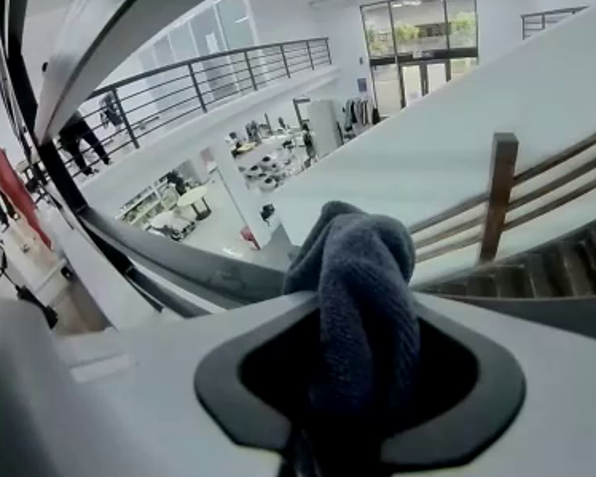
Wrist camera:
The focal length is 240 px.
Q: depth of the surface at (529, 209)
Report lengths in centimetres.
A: Roughly 122.1 centimetres.
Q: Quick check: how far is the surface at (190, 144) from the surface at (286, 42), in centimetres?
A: Roughly 352.9 centimetres.
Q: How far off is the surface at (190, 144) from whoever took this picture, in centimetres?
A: Roughly 334.3 centimetres.
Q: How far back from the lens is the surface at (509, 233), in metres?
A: Roughly 1.414 metres.
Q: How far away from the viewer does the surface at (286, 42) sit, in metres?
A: Roughly 4.531 metres.
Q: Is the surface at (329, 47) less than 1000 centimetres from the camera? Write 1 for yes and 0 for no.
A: 1
